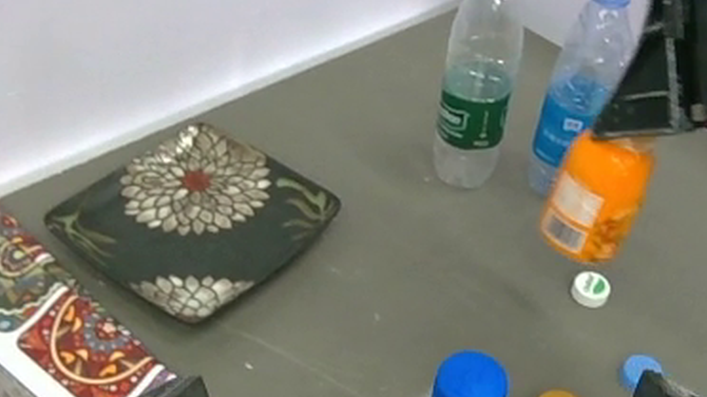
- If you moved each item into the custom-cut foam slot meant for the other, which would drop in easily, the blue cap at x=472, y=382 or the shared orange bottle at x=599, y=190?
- The blue cap.
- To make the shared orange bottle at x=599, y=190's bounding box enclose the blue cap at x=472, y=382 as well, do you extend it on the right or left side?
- Left.
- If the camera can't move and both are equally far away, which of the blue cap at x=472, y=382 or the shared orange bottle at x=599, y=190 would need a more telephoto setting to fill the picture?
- The blue cap.
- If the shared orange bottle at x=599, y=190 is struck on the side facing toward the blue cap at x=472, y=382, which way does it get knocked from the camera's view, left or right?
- Right.
